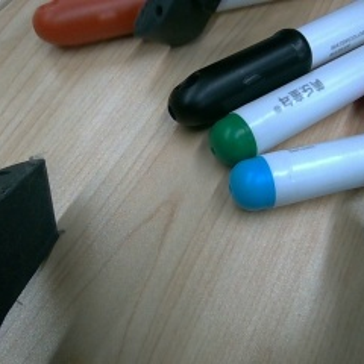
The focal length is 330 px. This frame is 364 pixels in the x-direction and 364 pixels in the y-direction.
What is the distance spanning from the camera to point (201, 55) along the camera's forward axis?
121 millimetres

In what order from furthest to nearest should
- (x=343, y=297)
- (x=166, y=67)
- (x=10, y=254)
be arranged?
1. (x=166, y=67)
2. (x=343, y=297)
3. (x=10, y=254)

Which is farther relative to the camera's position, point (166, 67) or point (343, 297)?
point (166, 67)

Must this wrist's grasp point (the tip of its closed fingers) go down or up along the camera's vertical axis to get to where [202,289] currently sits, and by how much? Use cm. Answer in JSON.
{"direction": "down", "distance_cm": 2.7}

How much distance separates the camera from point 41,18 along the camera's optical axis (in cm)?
11.1

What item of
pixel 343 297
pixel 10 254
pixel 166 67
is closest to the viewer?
pixel 10 254

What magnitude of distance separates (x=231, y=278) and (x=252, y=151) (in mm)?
36

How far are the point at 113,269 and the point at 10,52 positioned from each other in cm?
9.0

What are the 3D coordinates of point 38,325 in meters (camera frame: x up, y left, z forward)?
(-0.038, 0.038, 0.087)

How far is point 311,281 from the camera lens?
9.1 centimetres

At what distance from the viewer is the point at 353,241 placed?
0.095 meters

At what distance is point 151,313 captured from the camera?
0.288 feet

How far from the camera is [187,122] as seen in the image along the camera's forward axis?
0.325 feet

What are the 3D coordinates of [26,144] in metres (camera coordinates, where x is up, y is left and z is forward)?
(0.012, 0.050, 0.107)

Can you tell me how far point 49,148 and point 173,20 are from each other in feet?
0.191

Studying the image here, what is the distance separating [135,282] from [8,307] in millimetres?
33

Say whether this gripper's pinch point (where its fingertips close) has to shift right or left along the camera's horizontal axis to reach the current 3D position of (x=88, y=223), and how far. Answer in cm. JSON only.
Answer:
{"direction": "left", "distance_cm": 3.9}

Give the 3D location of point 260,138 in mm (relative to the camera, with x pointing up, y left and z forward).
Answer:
(12, -22, 93)

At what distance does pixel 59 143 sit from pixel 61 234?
0.030m

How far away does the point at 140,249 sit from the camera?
94 millimetres

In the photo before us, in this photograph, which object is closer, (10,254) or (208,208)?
(10,254)

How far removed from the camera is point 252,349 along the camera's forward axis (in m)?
0.084

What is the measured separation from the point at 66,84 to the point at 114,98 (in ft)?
0.061

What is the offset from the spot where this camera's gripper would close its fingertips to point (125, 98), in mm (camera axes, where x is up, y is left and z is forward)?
(31, 31, 3)

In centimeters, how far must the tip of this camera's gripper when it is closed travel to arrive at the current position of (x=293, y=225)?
2.8

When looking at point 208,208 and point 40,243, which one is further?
point 208,208

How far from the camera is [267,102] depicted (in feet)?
0.311
